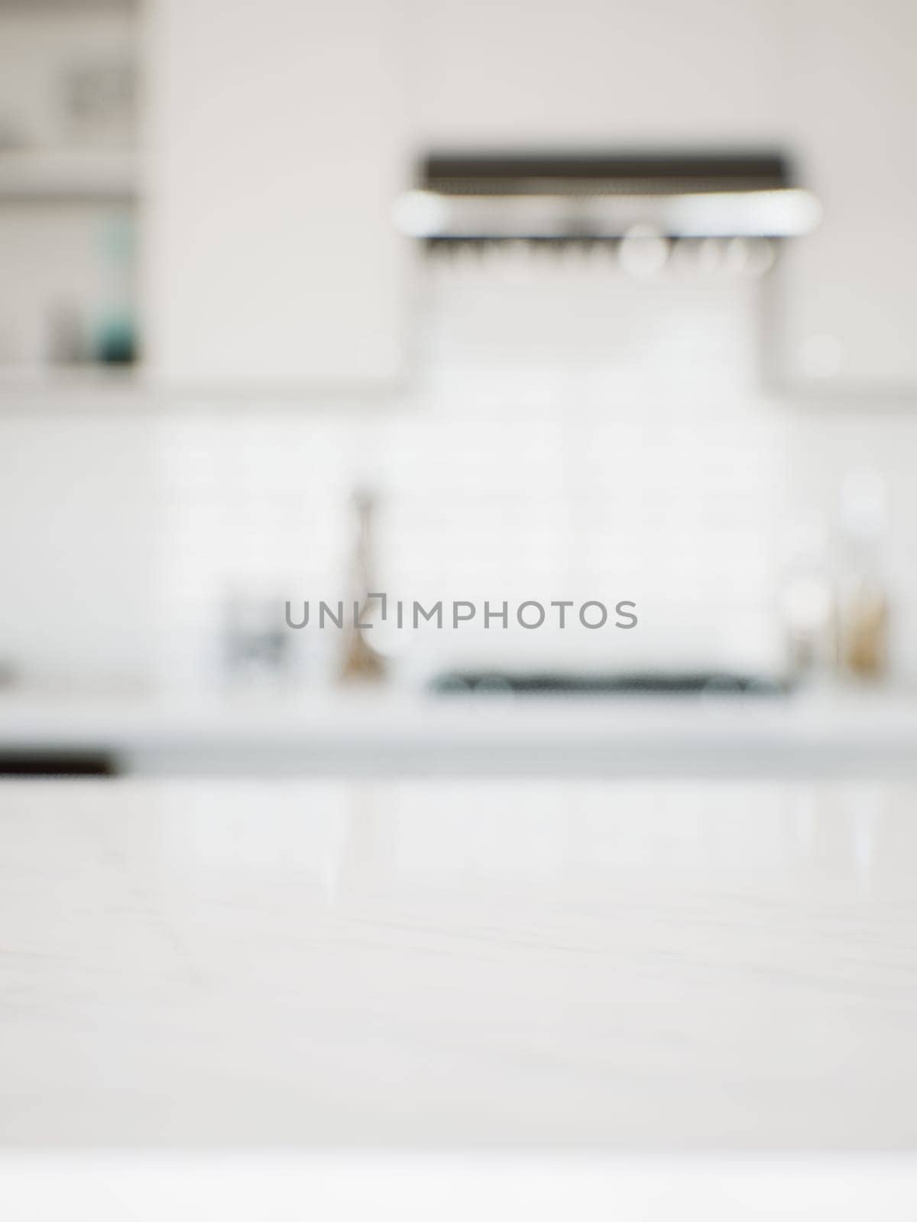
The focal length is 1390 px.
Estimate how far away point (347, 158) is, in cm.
251.7
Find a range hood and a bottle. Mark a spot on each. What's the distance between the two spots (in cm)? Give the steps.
Range hood: at (604, 197), depth ≈ 240.3 cm
Bottle: at (862, 577), depth ≈ 278.6 cm
Gap across the image ≈ 85.4 cm
Depth gap = 278.6 - 240.3 = 38.3 cm
Total distance = sqrt(gap across the image^2 + depth gap^2) = sqrt(85.4^2 + 38.3^2) = 93.6 cm
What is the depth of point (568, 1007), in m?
1.195
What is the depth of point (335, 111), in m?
2.511
